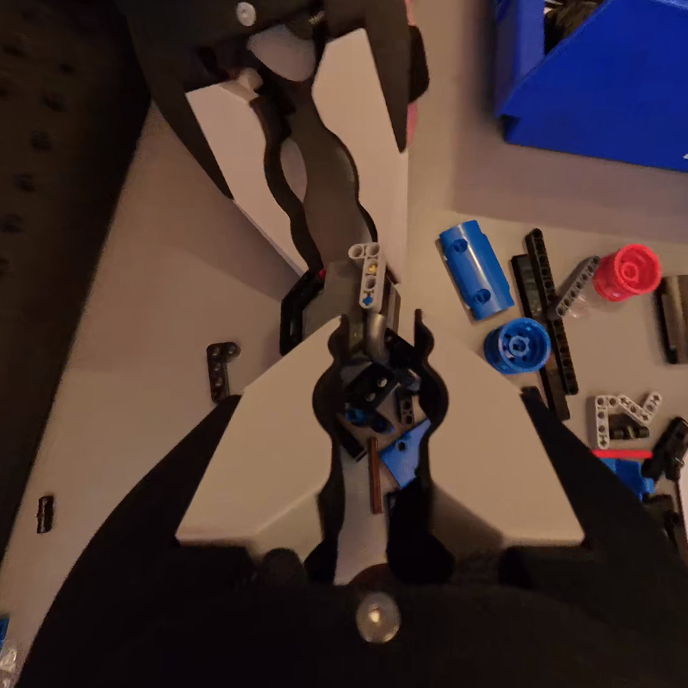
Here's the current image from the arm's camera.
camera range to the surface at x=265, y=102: 15.6 cm
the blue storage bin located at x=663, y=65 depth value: 16.1 cm
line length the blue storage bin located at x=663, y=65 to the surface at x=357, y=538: 27.0 cm
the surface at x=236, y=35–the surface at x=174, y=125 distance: 4.4 cm
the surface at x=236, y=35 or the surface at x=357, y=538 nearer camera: The surface at x=236, y=35
